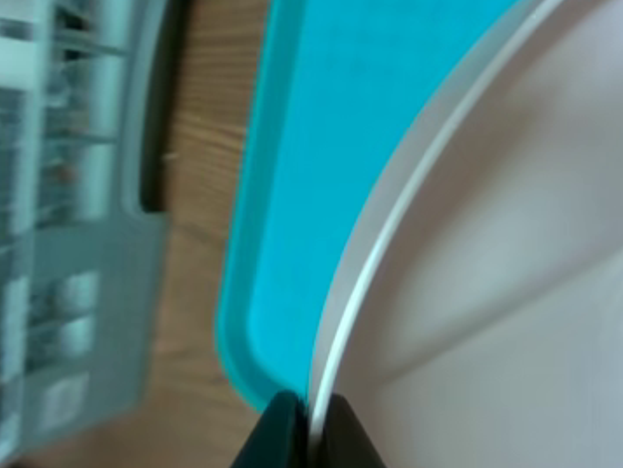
1. Depth estimate for the spot at pixel (264, 233), please. In millimetres, please.
~361 millimeters
2. Quick one: depth of the spot at pixel (302, 294) (millimetres)?
~353 millimeters
3. Now determine: the spot at pixel (191, 418) or the spot at pixel (225, 100), which is farther from the camera?
The spot at pixel (191, 418)
4. Is the spot at pixel (222, 53) nearer the camera than the spot at pixel (398, 95), or is it the reverse?
The spot at pixel (398, 95)
5. If you measured straight from the spot at pixel (192, 91) to the spot at pixel (398, 95) with a ruler, what would you get (millimetres)?
~151 millimeters
6. Checking: how far is the spot at pixel (264, 233) from the spot at pixel (302, 294) (millimetres)?
~46 millimeters
7. i need the depth for the spot at pixel (192, 91)
In millimetres, please.
~379 millimeters
